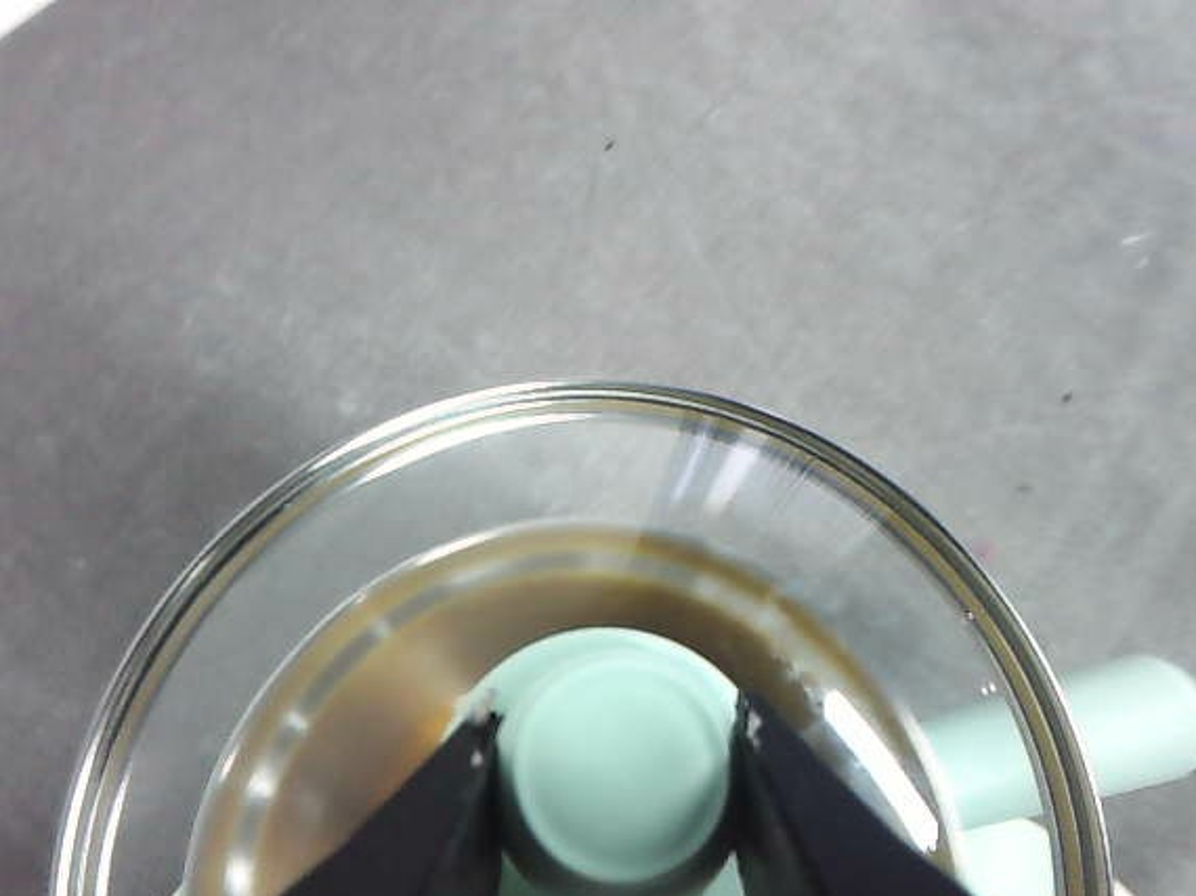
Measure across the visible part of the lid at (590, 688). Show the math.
True size: about 15.5 cm
Edge pixels: (108, 692), (1054, 685)
Size in the image = sqrt((1054 - 108)^2 + (692 - 685)^2) = 946 px
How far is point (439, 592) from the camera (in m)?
0.170
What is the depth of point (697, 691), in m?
0.113
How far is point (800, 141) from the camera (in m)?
0.469
